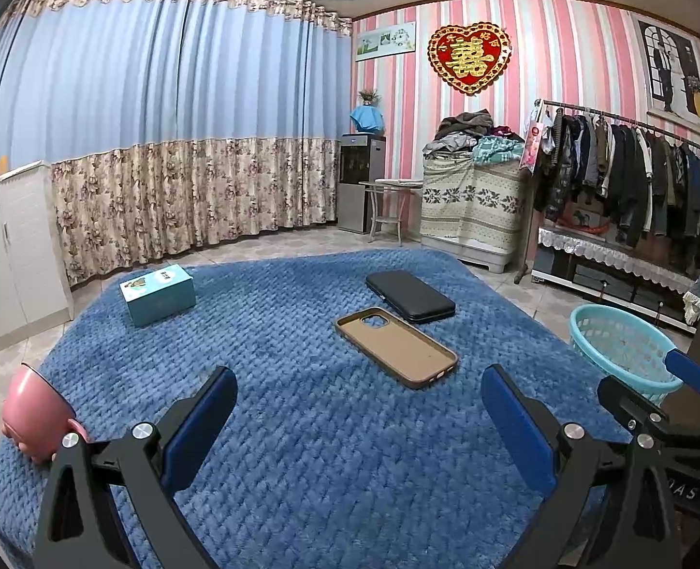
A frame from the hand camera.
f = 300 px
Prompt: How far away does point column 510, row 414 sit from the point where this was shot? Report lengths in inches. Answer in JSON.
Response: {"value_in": 3.2}

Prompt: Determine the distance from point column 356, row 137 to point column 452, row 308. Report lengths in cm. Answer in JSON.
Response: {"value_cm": 279.0}

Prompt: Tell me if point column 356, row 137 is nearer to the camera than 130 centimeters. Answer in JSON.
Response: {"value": false}

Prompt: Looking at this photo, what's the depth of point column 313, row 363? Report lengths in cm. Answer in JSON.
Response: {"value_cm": 30.3}

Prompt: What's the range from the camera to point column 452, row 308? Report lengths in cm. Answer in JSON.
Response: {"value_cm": 40.0}

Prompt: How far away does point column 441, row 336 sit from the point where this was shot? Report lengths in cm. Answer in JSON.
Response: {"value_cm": 35.7}

